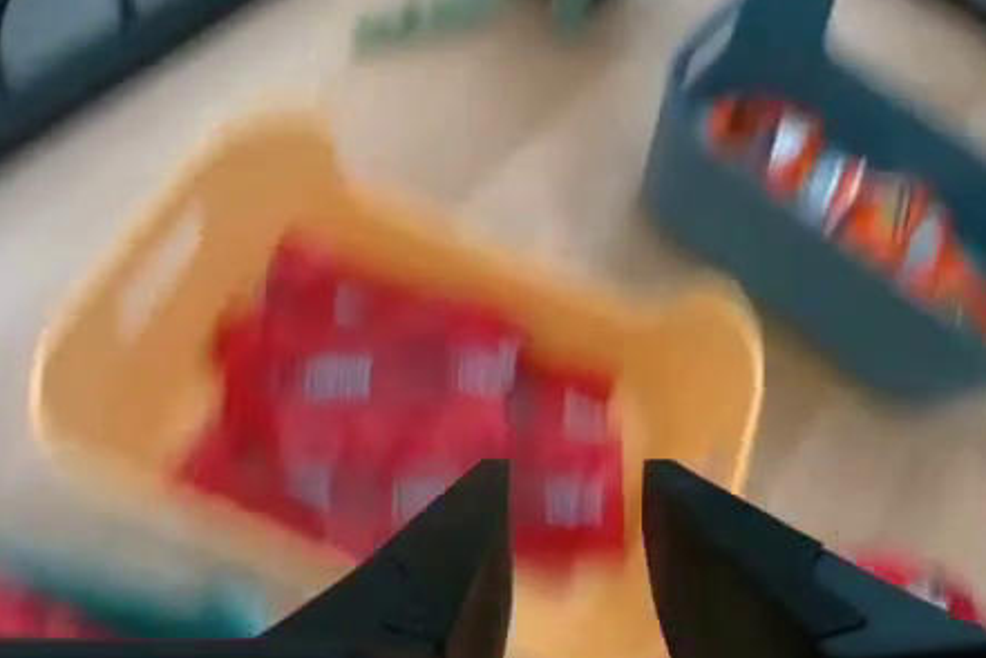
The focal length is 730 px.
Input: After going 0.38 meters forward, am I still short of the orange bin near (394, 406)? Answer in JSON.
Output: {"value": false}
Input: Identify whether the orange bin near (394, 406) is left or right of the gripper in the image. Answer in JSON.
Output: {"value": "left"}
